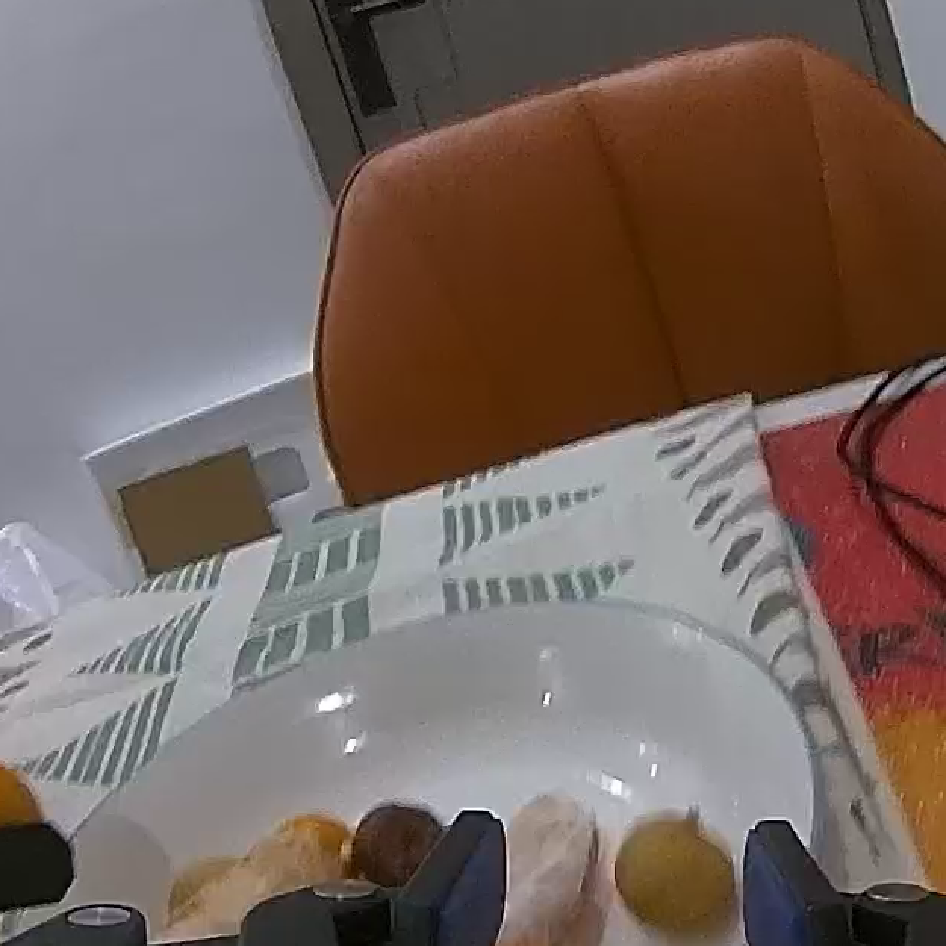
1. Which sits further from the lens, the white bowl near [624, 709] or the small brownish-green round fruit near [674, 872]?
the white bowl
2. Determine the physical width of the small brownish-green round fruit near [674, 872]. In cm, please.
2.4 cm
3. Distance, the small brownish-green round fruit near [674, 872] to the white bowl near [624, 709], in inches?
2.7 in
